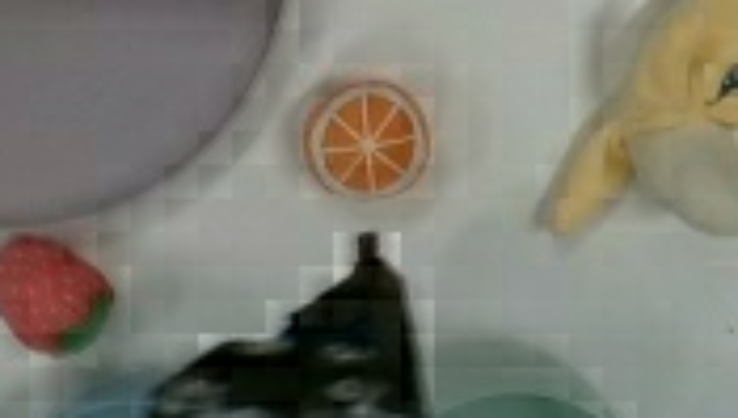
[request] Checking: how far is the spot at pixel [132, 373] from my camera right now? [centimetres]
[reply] 57.1 centimetres.
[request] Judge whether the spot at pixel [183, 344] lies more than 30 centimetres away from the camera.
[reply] Yes.
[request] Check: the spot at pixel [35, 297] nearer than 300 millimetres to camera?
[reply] No.
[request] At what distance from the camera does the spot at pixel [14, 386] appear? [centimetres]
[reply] 57.0 centimetres.
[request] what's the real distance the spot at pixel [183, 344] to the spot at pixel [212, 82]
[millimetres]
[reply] 115 millimetres.
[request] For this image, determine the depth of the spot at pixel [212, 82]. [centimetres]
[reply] 56.5 centimetres.
